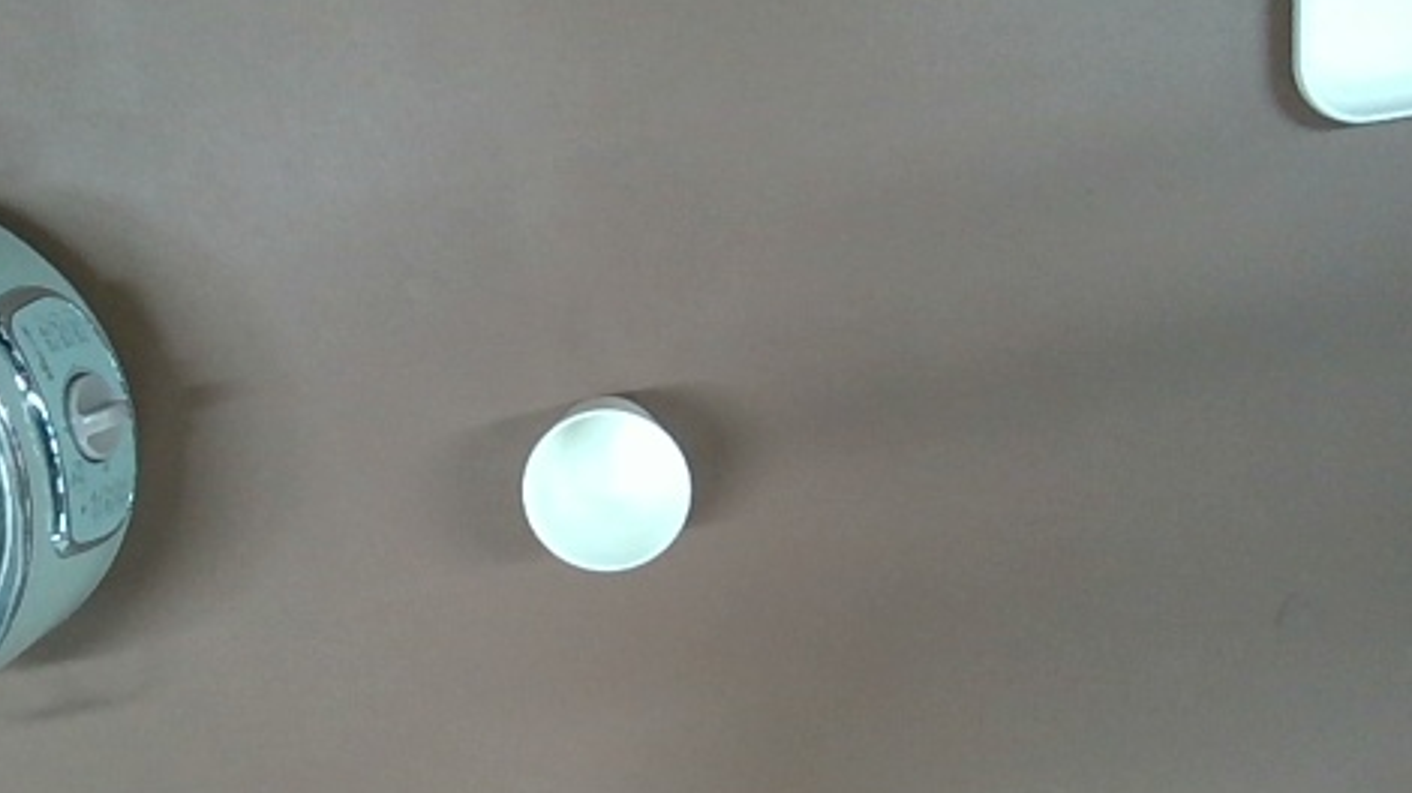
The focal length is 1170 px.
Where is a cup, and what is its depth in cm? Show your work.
Pixel: (608, 482)
Opposite edges: (549, 432), (666, 549)
Apparent span = √((666 - 549)² + (549 - 432)²) = 165 px
True span ≈ 7.5 cm
Distance = focal length · true span / apparent span = 1170 · 7.5 / 165 = 53.2 cm
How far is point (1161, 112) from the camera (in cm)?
56.9
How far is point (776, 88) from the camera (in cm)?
56.9
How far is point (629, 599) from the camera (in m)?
0.635
